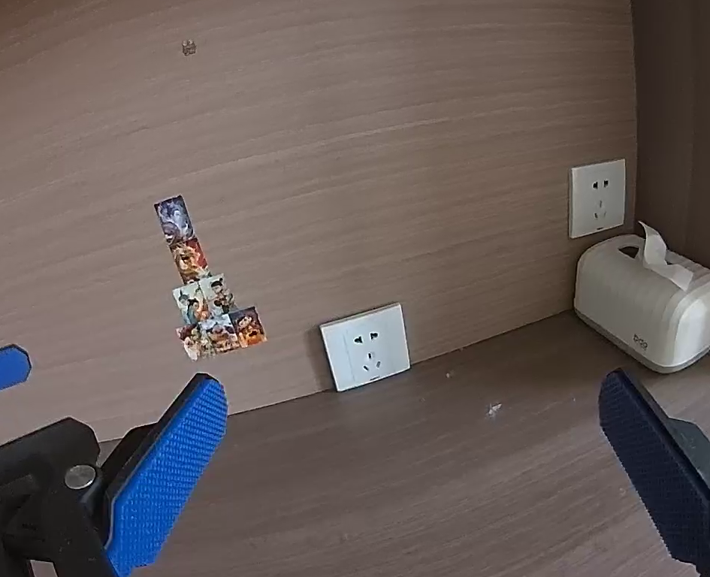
the camera and the spot at [415, 280] less than 1 meter apart?
Answer:
Yep
Depth reading at the spot at [176, 143]? Give it in m.
Answer:
0.359 meters
How much is the distance from the spot at [251, 158] to the spot at [257, 329]? Give it in m.
Answer:
0.167 meters
Depth reading at the spot at [16, 304]? Give it in m.
Answer:
0.377 meters
Could you figure out which of the spot at [257, 329] and the spot at [251, 158] is farther away?
Answer:
The spot at [257, 329]
Looking at this photo, is the spot at [95, 327] or the spot at [271, 79] farther from where the picture was taken?
Answer:
The spot at [95, 327]
dist the spot at [95, 327] to the spot at [271, 79]? Give it in m.
Answer:
0.292 meters
